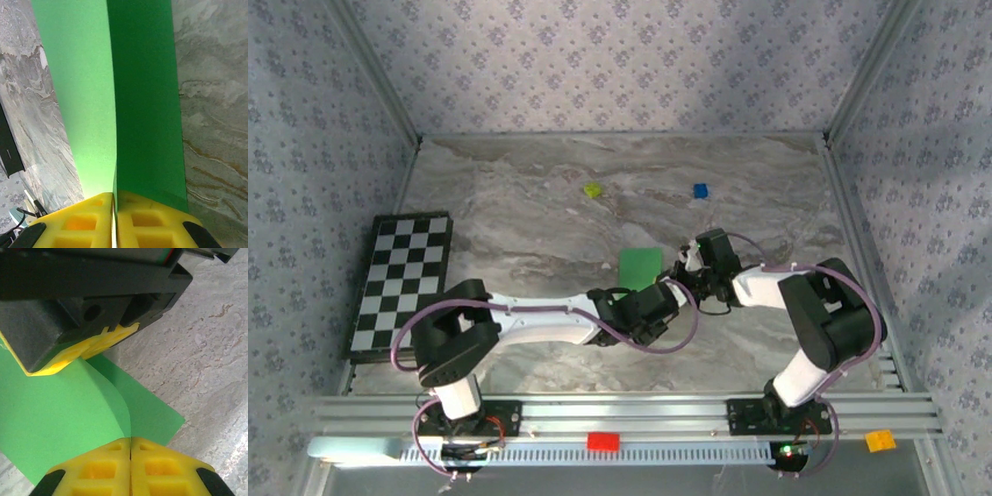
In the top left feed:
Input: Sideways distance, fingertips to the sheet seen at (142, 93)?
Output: 0.011 m to the right
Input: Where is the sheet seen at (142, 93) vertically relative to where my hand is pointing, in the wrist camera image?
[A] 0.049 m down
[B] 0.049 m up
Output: B
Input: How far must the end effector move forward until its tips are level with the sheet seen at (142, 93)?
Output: 0.009 m
